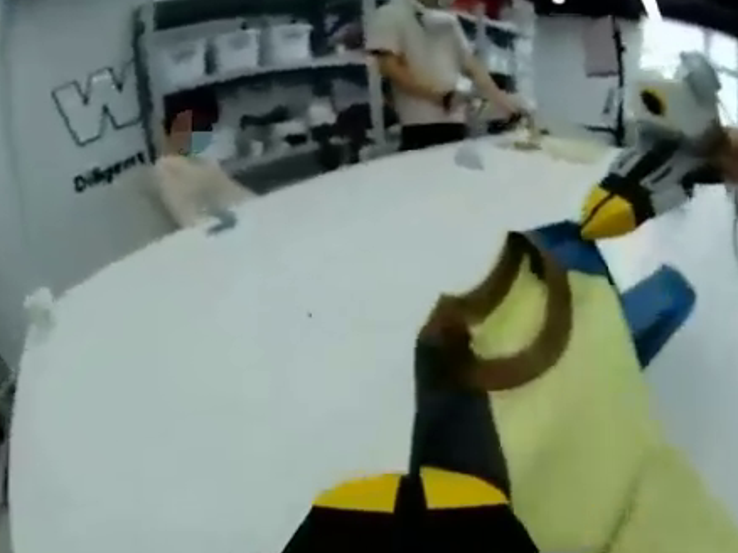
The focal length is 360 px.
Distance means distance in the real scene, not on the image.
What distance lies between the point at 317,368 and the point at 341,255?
168 millimetres

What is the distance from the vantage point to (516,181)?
2.338 ft

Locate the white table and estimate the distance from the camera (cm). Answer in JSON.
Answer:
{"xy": [241, 346], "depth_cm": 28.7}

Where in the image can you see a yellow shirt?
(578, 397)

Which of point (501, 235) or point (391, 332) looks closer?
point (391, 332)

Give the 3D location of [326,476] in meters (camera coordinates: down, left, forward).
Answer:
(0.124, 0.029, 0.198)

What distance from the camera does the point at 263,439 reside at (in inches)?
8.55

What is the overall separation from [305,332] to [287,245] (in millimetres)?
155

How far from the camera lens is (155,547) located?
14.0cm

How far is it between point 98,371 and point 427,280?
342 mm

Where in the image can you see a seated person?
[199,177]

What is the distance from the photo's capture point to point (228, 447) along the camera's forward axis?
20.8cm

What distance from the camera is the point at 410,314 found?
32.5 cm

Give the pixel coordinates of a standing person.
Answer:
(435, 51)

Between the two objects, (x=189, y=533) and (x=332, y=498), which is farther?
(x=189, y=533)

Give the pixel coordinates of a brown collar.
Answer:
(519,354)

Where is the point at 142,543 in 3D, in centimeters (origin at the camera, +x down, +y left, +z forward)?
(15.7, 14.7, 13.9)

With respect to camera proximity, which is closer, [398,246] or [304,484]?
[304,484]

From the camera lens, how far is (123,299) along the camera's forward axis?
1.074 ft

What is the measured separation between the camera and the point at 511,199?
60.9 cm

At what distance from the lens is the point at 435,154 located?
0.822 m

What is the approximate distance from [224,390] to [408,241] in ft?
0.934
